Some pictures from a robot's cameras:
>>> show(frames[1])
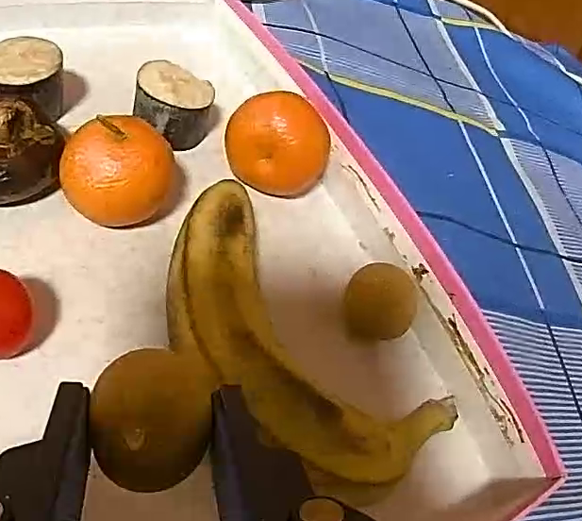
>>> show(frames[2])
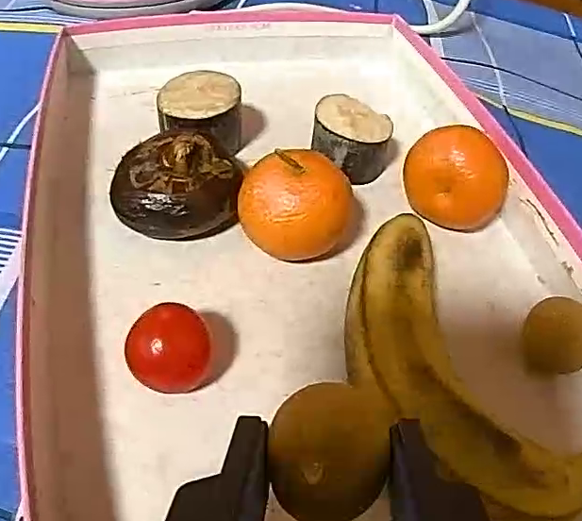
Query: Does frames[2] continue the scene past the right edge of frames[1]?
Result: no
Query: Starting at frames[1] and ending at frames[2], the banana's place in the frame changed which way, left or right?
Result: right
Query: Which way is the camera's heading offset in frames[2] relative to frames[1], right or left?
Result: left
